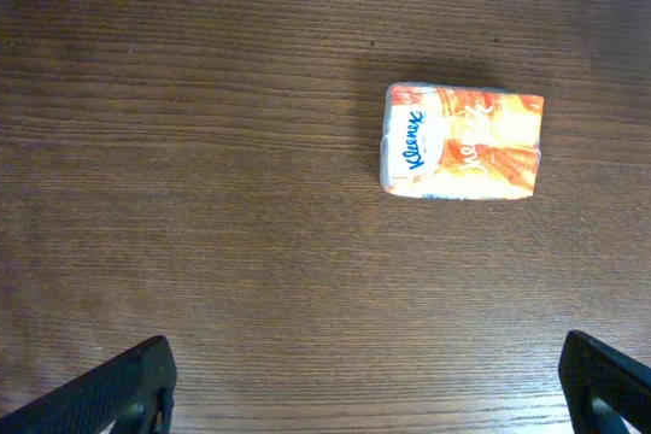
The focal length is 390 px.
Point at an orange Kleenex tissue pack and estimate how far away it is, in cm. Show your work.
Location: (464, 140)
Endpoints: (382, 137), (539, 149)
Size in pixels = sqrt((539 - 382)**2 + (149 - 137)**2) = 157 px
True size ~ 7.7 cm
Distance = focal length * true size / size in pixels = 390 * 7.7 / 157 = 19.1 cm
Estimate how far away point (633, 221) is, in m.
0.22
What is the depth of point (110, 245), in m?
0.21
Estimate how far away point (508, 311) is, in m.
0.22
